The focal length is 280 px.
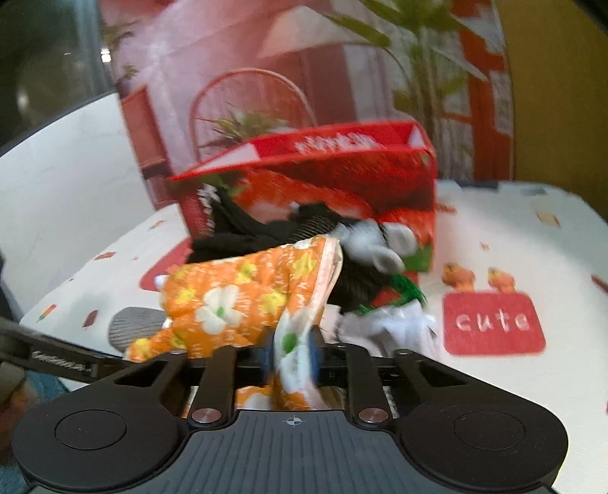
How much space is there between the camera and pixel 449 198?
1.381 ft

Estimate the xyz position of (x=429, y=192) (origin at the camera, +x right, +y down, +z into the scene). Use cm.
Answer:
(12.3, -6.7, 23.1)

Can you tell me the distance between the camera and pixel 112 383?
0.06m

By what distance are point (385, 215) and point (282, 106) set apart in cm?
57.3

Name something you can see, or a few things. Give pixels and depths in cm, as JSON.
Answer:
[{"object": "red box", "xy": [342, 175], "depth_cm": 25.3}]

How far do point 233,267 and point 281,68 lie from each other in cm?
66.5

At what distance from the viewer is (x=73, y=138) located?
0.91 meters

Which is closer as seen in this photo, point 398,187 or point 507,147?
point 398,187

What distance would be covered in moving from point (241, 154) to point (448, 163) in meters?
0.49

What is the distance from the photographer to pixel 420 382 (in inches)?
2.68

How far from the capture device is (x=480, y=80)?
438 millimetres

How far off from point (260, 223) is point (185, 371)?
223 millimetres

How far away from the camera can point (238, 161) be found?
0.46 meters

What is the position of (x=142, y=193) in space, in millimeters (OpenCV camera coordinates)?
(-710, -343, 1188)

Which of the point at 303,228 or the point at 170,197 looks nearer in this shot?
the point at 303,228

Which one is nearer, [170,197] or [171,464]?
[171,464]

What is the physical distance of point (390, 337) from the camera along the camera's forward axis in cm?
17.3

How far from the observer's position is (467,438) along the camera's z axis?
4.3 cm
